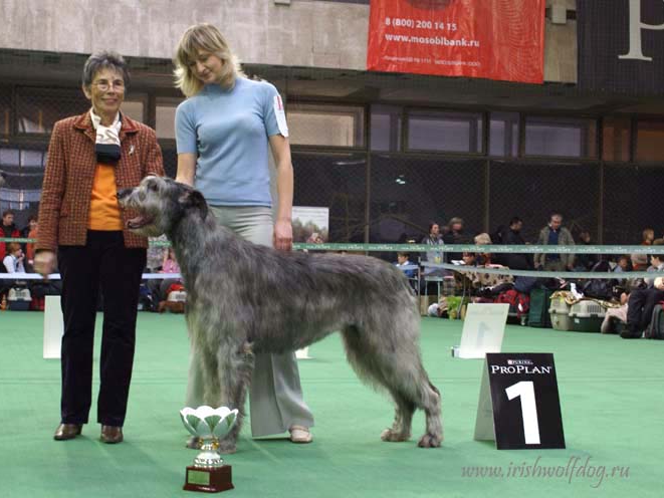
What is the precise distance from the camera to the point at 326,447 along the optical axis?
4.40 meters

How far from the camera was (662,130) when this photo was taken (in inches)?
814

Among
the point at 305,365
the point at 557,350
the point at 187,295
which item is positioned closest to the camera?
the point at 187,295

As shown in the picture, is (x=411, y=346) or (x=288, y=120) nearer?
(x=411, y=346)

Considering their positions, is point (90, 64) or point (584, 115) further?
point (584, 115)

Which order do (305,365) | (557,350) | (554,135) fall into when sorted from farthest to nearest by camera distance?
(554,135) > (557,350) > (305,365)

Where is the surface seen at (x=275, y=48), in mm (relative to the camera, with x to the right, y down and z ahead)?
(-922, -3283, 16045)

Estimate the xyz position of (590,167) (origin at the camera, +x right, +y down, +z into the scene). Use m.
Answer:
(5.31, -1.68, 20.16)

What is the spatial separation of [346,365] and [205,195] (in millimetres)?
3424

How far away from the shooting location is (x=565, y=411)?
5.58m

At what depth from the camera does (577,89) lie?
17413mm

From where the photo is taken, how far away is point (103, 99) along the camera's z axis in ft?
14.5

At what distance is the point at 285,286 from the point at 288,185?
558 millimetres

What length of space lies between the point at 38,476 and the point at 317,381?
3201mm

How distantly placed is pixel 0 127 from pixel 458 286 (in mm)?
8674

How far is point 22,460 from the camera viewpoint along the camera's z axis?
13.0 ft

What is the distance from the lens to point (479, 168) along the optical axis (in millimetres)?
19567

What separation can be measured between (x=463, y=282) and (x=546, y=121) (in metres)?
6.23

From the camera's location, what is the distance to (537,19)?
1636cm

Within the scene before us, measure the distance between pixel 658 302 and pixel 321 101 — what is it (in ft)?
29.9

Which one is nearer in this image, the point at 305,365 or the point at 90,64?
the point at 90,64

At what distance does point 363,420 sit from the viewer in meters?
5.16

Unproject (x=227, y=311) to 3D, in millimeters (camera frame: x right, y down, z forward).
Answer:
(-440, 264, 4124)
